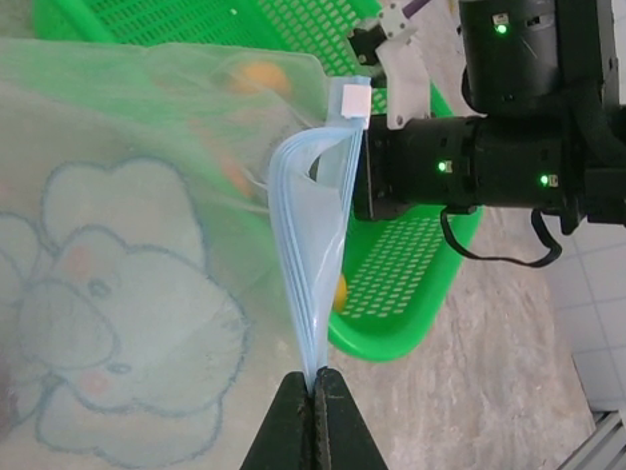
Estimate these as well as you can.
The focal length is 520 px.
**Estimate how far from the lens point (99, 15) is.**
37.7 centimetres.

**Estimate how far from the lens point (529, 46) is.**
24.7 centimetres.

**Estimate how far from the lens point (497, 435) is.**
54.5 centimetres.

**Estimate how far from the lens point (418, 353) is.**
50.5 centimetres.

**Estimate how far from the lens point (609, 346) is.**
73.6 centimetres.

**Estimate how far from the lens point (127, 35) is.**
38.8 centimetres.

